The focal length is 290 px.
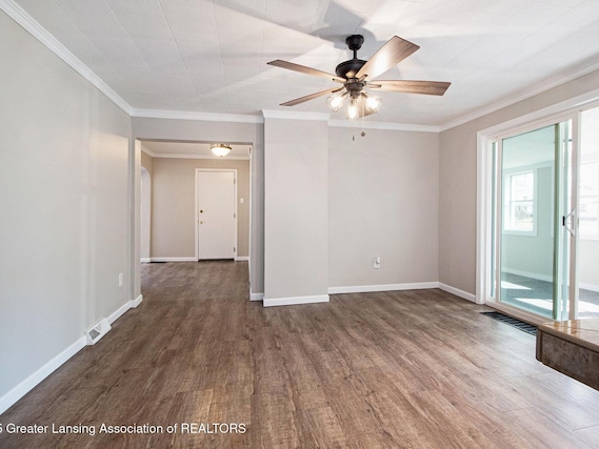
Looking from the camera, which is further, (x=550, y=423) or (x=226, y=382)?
(x=226, y=382)

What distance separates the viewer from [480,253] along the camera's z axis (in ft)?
11.5

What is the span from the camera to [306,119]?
3624 mm

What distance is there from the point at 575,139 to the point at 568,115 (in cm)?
23

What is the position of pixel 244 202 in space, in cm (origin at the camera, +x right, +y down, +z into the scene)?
(-131, -53, 699)

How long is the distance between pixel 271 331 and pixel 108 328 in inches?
61.8

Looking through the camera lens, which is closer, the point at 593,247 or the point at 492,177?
the point at 492,177

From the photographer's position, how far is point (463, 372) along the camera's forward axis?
1992 mm

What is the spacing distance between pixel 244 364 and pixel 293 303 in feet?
4.90

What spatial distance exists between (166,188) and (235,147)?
2050 millimetres

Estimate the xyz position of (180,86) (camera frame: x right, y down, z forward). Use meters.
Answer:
(-1.18, -1.37, 2.90)

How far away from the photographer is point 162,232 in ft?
22.1

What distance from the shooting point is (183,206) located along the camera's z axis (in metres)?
6.79

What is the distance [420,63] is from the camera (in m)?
2.39

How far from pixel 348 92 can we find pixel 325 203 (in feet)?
5.70

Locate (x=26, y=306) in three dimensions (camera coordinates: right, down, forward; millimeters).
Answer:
(-1718, 519, 1872)

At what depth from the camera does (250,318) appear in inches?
126

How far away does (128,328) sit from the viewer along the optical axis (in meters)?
2.91

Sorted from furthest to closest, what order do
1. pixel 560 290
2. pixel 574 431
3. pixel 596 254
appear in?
pixel 596 254 → pixel 560 290 → pixel 574 431

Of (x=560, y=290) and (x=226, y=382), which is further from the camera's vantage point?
(x=560, y=290)

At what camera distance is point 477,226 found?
3.53 metres

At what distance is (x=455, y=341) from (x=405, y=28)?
2.53 m

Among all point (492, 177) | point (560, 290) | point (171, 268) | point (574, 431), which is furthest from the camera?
point (171, 268)
